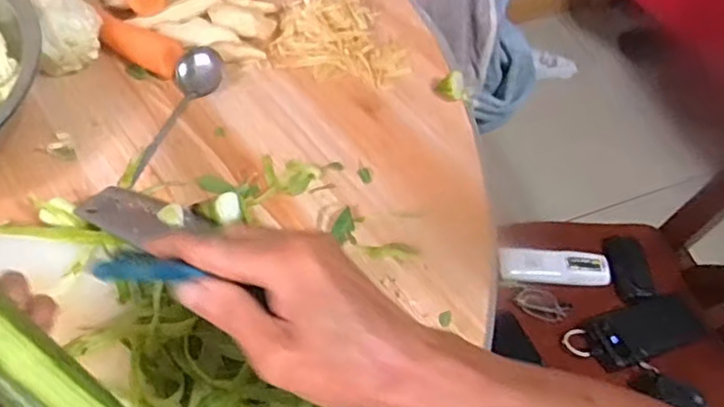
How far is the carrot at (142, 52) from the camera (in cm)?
65.5
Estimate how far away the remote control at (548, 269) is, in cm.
88.5
